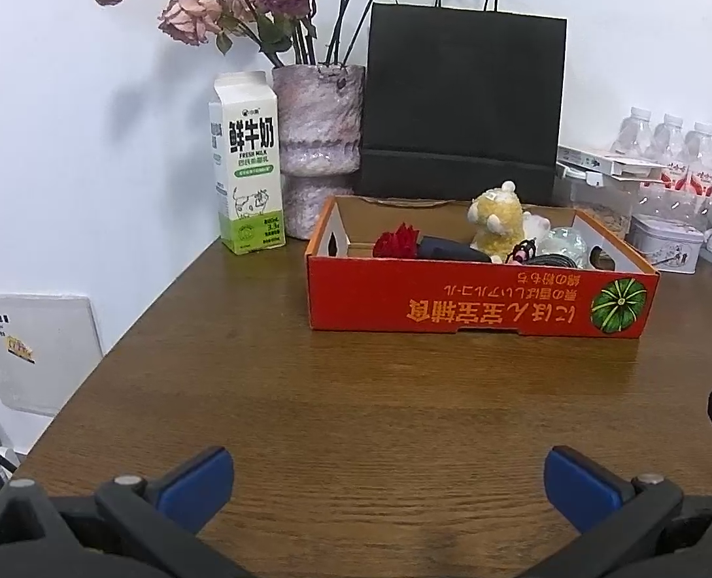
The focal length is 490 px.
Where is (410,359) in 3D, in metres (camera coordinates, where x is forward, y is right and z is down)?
(0.396, 0.044, 0.058)

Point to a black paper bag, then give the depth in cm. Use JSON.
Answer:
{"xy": [461, 104], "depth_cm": 58.0}

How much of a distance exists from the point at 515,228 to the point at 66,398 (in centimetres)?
103.0

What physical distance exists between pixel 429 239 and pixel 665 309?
29.1cm

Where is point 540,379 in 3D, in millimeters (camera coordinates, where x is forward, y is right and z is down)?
(365, 147, 71)

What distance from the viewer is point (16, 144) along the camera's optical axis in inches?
29.92

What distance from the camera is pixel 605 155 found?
0.578m

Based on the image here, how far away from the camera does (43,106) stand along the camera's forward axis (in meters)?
0.729

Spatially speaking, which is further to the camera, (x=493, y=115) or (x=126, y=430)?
(x=493, y=115)

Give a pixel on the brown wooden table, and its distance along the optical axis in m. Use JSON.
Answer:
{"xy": [393, 405], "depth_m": 0.339}

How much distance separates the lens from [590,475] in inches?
4.07

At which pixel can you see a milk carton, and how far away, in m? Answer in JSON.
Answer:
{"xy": [248, 163], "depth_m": 0.586}

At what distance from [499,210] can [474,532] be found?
0.359 m

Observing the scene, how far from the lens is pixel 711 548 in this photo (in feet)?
0.176

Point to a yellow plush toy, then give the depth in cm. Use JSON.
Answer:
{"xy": [497, 216], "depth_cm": 50.5}

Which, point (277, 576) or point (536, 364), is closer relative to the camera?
point (277, 576)

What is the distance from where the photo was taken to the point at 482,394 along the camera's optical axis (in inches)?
13.82

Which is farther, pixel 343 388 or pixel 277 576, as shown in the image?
pixel 343 388

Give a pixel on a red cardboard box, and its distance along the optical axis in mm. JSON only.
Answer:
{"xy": [477, 303], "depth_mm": 415}

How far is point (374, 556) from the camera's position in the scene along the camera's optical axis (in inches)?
8.77

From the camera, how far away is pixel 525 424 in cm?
31.6

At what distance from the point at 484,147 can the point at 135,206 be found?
1.939 feet
